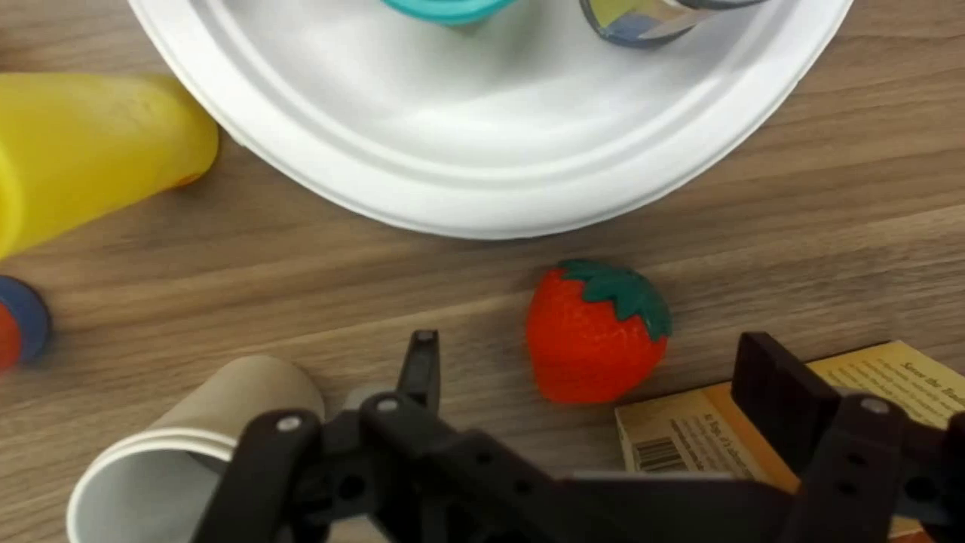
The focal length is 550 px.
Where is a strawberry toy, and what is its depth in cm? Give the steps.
Position in the image: (598, 321)
Endpoints: (526, 331), (671, 331)
Size in pixels = 671 - 526 = 145 px
True size ≈ 4.5 cm
Distance = focal length · true size / size in pixels = 550 · 4.5 / 145 = 17.1 cm
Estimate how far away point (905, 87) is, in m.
0.183
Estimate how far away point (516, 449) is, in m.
0.222
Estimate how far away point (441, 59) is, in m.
0.173
